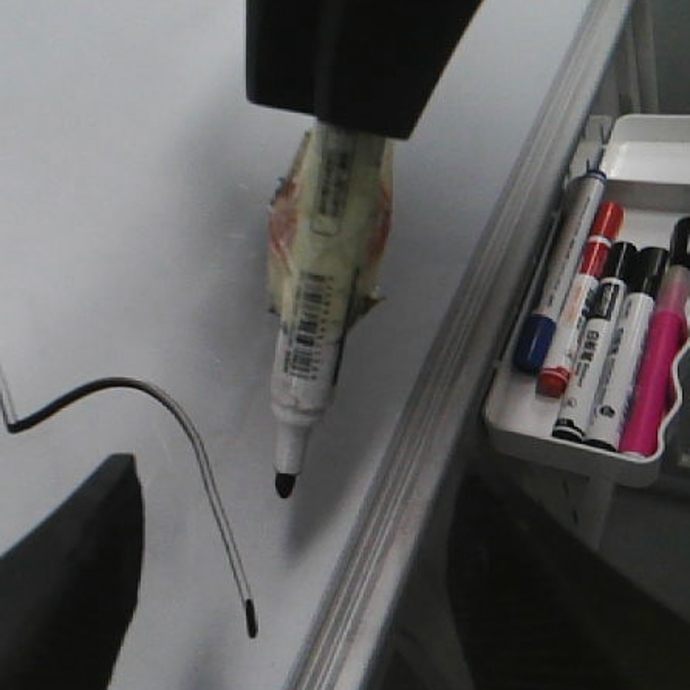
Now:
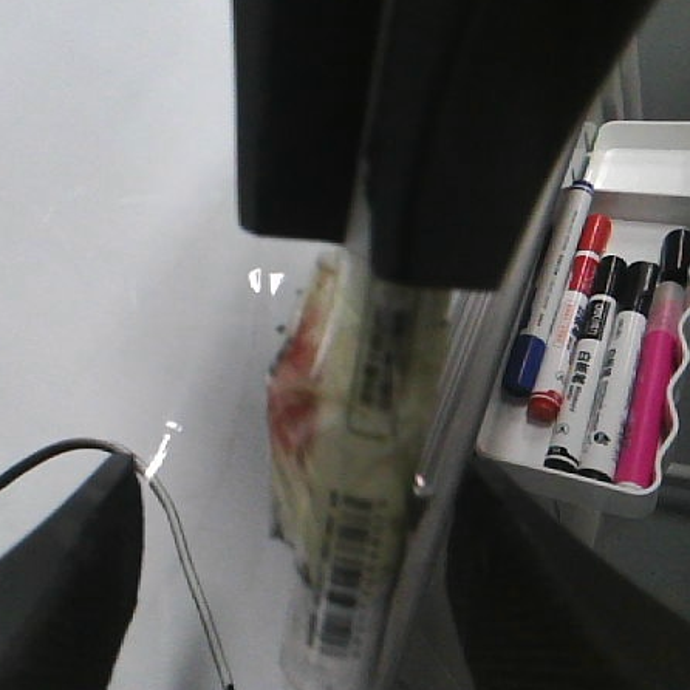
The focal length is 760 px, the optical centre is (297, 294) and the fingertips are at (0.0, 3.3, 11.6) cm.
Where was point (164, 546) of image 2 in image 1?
[191, 474]
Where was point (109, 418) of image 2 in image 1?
[143, 355]
